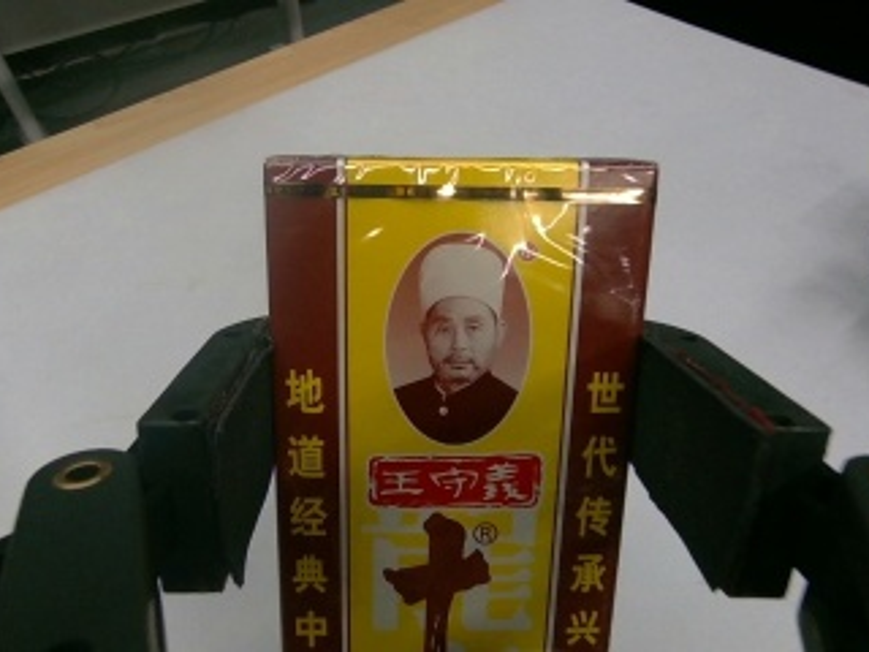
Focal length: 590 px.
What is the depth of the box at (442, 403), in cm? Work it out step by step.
Actual span: about 5.4 cm
Opposite edges: (275, 403), (631, 403)
Span in the image = 631 - 275 = 356 px
Distance = focal length * actual span / span in the image = 590 * 5.4 / 356 = 8.9 cm
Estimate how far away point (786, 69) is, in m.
0.396
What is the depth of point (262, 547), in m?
0.203
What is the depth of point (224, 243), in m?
0.300
